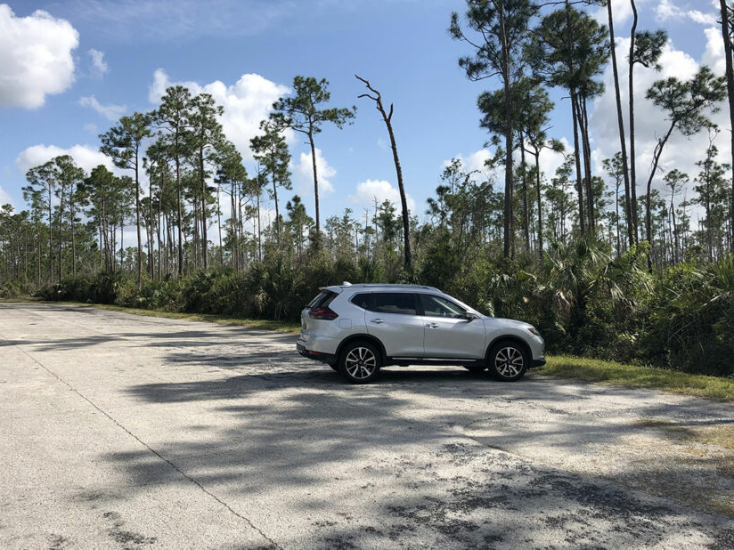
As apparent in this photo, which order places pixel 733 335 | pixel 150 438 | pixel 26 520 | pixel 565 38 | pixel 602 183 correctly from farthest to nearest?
pixel 602 183 → pixel 565 38 → pixel 733 335 → pixel 150 438 → pixel 26 520

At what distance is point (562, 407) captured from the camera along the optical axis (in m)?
8.05

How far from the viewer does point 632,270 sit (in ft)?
47.5

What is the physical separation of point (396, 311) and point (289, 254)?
19411mm

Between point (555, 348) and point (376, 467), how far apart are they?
1051cm

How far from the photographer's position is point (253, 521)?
13.4ft

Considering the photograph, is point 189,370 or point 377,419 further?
point 189,370

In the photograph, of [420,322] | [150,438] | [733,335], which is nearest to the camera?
[150,438]

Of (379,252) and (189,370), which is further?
(379,252)

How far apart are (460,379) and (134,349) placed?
9539 millimetres

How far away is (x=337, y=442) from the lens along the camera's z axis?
6147 millimetres

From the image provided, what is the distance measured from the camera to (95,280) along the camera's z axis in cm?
5109

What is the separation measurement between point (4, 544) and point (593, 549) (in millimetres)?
3930

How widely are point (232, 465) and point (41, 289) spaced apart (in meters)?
65.9

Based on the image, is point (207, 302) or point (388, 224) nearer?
point (207, 302)

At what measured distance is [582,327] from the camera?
1465 centimetres

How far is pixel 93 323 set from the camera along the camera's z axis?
25596 millimetres

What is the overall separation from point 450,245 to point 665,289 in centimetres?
848

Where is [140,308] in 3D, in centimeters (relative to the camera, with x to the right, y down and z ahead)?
(-1662, 245, 4126)

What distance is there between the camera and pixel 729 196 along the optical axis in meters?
60.4

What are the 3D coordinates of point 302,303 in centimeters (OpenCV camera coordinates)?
(-304, 133, 2635)

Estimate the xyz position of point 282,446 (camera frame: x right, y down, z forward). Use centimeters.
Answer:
(-90, 185, 601)

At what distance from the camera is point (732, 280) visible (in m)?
12.2
